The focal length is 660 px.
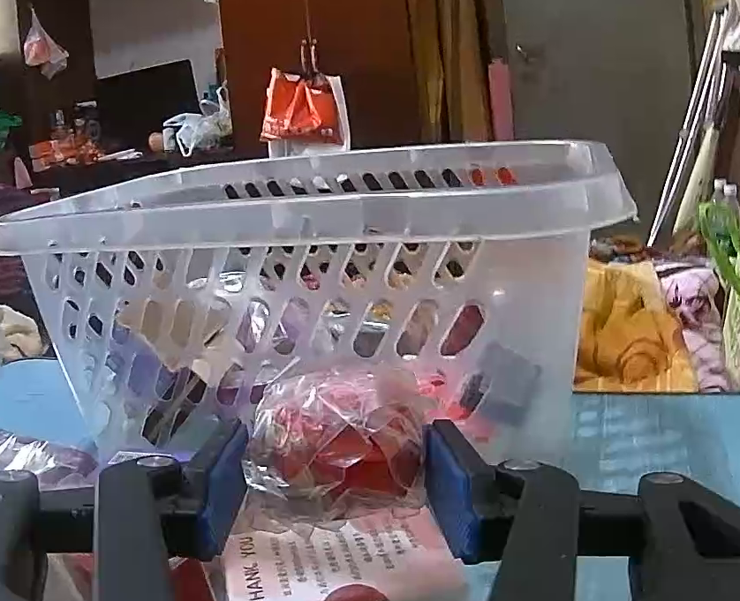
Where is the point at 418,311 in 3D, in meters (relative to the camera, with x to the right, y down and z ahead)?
(0.017, 0.004, 0.233)

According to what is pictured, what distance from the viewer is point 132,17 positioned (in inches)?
120.73

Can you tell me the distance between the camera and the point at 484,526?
0.097m

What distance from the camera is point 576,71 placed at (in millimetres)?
2475

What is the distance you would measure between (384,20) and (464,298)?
7.680ft

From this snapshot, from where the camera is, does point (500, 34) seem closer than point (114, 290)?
No

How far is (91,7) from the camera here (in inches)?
123.30

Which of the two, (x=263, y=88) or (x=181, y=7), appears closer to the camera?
(x=263, y=88)

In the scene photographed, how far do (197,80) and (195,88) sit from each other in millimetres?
128

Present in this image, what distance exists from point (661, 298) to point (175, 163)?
89.88 inches

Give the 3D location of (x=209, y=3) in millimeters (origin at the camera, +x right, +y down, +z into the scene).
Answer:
(-770, -1444, 2916)

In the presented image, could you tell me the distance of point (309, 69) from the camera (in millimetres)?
2452

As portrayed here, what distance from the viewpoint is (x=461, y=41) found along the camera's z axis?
2.560 metres

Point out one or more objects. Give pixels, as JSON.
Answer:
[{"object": "crinkly red bag", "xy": [336, 440]}]

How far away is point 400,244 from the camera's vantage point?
0.721ft

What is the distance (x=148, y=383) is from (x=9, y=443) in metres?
0.073

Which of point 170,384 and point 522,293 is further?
point 170,384

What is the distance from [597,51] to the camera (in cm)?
242.6
